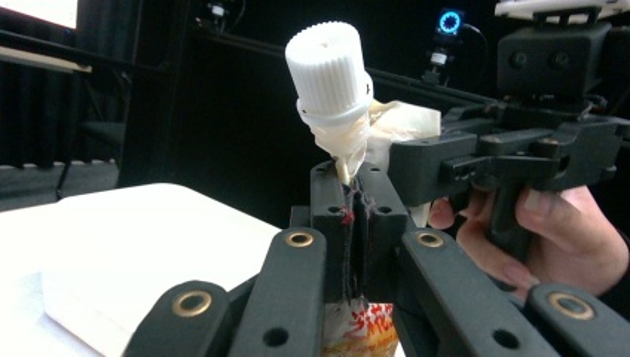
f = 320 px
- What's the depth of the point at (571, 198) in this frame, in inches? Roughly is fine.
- The z-distance from the camera to the point at (571, 198) is 7 in.
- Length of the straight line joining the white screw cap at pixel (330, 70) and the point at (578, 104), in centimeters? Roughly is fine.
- The white screw cap at pixel (330, 70) and the point at (578, 104) are 16 cm apart.
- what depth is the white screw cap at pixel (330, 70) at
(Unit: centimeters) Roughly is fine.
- The white screw cap at pixel (330, 70) is at a depth of 6 cm.
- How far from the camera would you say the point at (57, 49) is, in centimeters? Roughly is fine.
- The estimated depth of the point at (57, 49) from the camera is 92 cm.
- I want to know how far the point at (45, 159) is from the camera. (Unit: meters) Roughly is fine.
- The distance from the camera to the point at (45, 159) is 1.88 m.
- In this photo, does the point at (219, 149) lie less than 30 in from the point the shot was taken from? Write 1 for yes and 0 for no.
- 0
